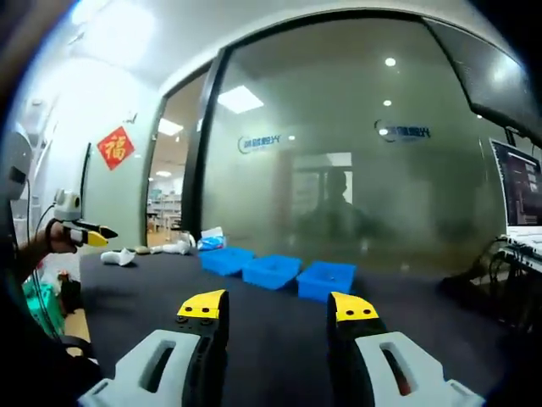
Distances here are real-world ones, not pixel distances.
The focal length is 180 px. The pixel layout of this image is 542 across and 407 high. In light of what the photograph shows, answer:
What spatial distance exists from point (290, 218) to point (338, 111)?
0.491 meters

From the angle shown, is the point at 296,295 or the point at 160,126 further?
the point at 160,126

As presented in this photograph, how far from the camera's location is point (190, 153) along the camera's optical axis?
0.994 metres

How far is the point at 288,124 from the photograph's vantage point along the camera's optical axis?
74.3 centimetres

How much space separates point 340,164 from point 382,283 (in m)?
0.441

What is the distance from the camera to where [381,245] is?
21.80 inches

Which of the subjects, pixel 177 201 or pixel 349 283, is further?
pixel 177 201

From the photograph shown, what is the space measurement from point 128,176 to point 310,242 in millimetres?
1764

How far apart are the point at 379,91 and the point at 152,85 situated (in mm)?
2222

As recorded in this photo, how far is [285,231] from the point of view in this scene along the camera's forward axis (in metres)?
0.733

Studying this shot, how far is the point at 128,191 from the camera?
50.66 inches

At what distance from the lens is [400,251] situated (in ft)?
1.693

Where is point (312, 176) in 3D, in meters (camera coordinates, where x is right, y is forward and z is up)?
(0.131, 0.686, 0.127)

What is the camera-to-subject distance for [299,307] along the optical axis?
337mm

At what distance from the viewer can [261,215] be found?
2.596 feet

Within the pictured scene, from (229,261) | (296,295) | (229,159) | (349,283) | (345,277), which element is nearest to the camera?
(349,283)

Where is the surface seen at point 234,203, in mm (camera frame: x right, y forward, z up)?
(-223, 870, 26)
